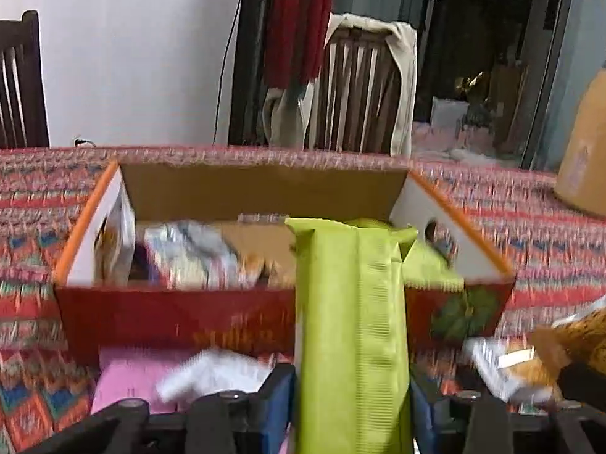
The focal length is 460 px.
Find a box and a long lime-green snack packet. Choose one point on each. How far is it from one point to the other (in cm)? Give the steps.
Box: pixel (136, 313), depth ≈ 26.2 cm
Long lime-green snack packet: pixel (352, 452), depth ≈ 11.9 cm
Offset across the image ≈ 13.5 cm
Depth offset = 26.2 − 11.9 = 14.3 cm
Straight-line distance = √(offset across the image² + depth offset²) = √(13.5² + 14.3²) = 19.7 cm
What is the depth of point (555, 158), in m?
2.55
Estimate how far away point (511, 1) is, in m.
3.39
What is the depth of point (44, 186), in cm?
49.9
